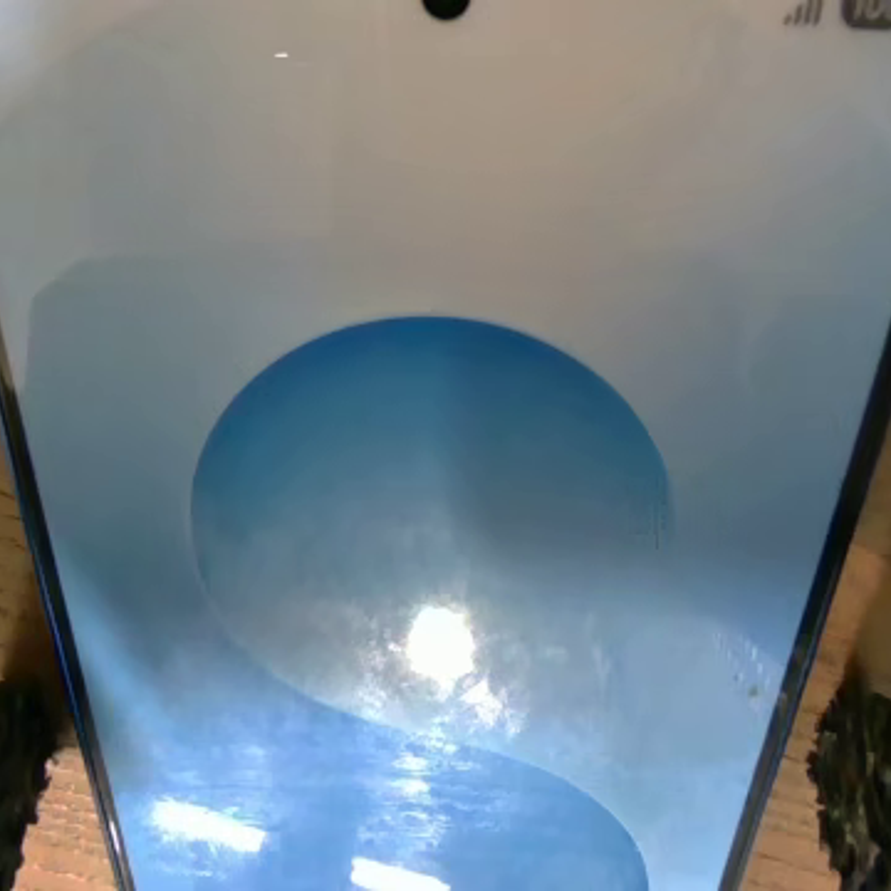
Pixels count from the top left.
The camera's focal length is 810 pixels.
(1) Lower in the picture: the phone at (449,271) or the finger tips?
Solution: the finger tips
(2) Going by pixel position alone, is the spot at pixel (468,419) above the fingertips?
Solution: yes
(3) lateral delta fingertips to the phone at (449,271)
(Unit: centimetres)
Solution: right 0.2 cm
